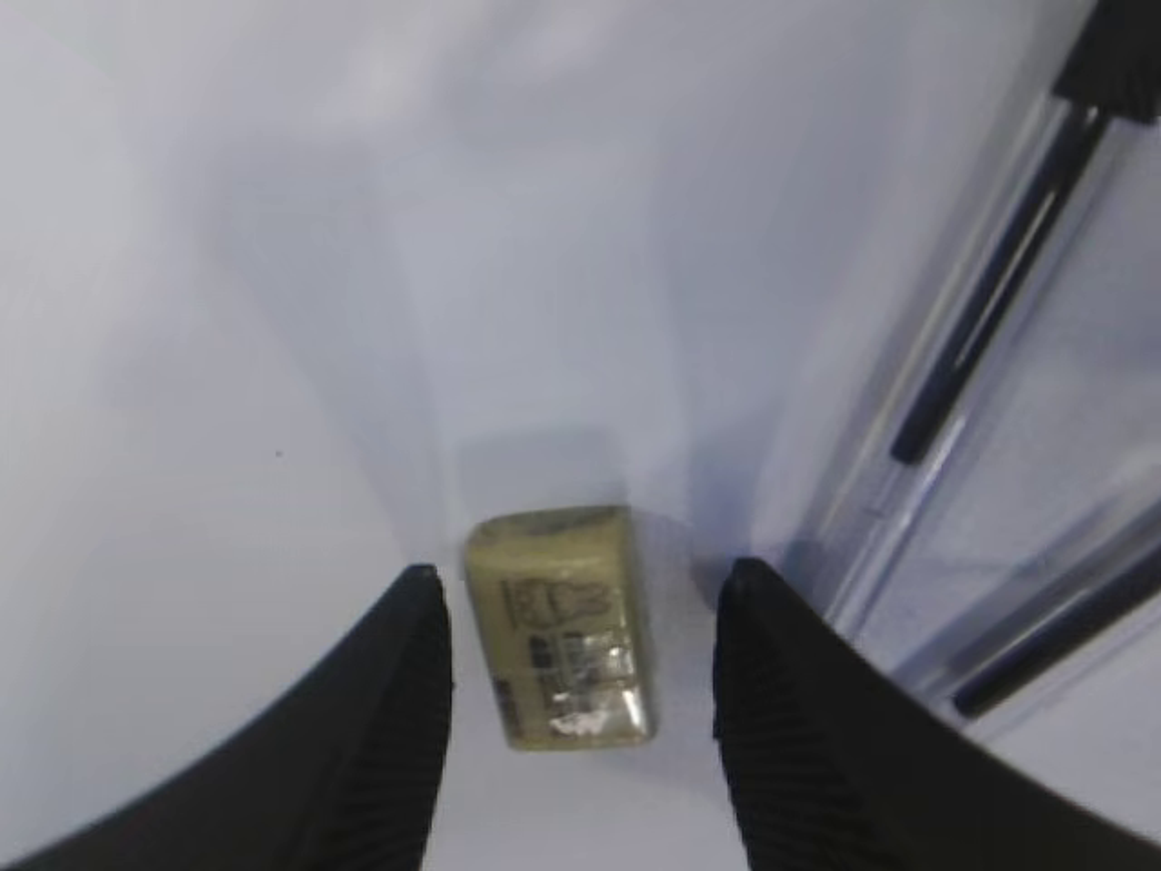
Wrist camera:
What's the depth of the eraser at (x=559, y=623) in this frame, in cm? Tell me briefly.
The depth of the eraser at (x=559, y=623) is 11.9 centimeters.

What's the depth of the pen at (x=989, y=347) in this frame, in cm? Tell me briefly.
The depth of the pen at (x=989, y=347) is 10.9 centimeters.

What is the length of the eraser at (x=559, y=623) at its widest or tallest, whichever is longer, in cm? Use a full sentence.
At full length, the eraser at (x=559, y=623) measures close to 3.3 centimeters.

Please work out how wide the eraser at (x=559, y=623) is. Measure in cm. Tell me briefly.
The true width of the eraser at (x=559, y=623) is 2.3 centimeters.

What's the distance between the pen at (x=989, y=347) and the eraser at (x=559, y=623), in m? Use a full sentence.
A straight line from the pen at (x=989, y=347) to the eraser at (x=559, y=623) would be 0.065 meters long.

